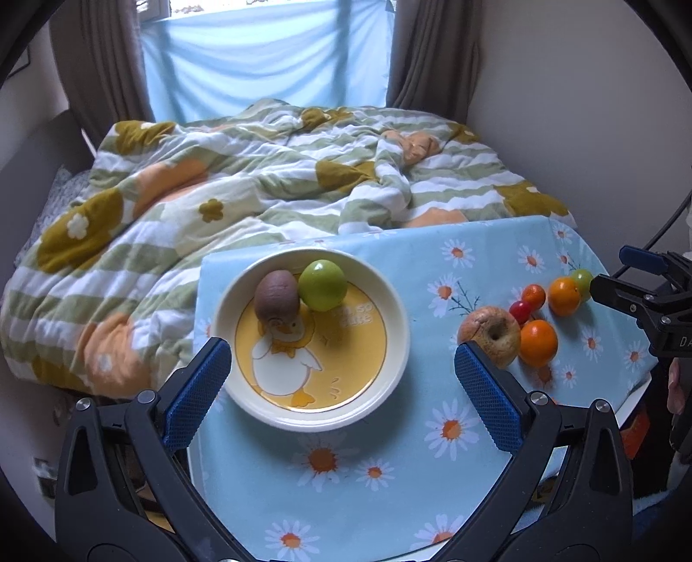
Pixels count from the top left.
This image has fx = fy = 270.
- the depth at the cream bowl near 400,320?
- 26.1 cm.
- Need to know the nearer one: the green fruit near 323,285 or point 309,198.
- The green fruit near 323,285.
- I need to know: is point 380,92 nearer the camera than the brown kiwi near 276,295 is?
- No.
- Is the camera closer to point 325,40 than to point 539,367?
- No.
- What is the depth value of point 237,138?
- 75.8 cm.
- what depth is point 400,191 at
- 62.1 cm.
